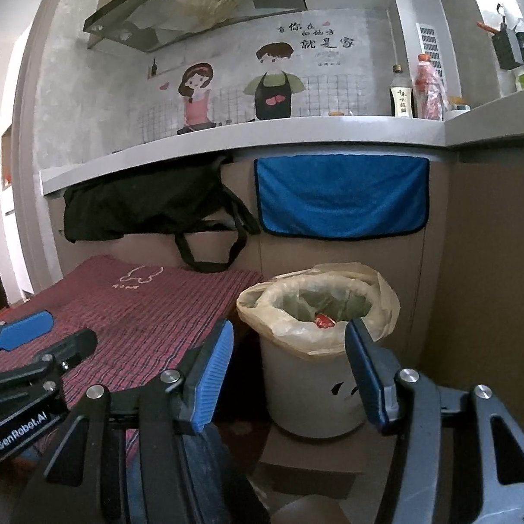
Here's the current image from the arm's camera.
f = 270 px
<question>Relative to the trash bag near [303, 310], where is the blue cloth near [329, 195] along the camera's left/right, up/down and forward/back axes?
(A) right 5.2 cm / up 23.5 cm / back 2.6 cm (B) right 5.2 cm / down 23.5 cm / back 2.6 cm (C) left 5.2 cm / down 23.5 cm / back 2.6 cm (D) left 5.2 cm / up 23.5 cm / back 2.6 cm</question>
<answer>A</answer>
<question>Would the robot find the blue cloth near [329, 195] too wide for its fingers, which open to 12 cm?
(A) No (B) Yes</question>
<answer>B</answer>
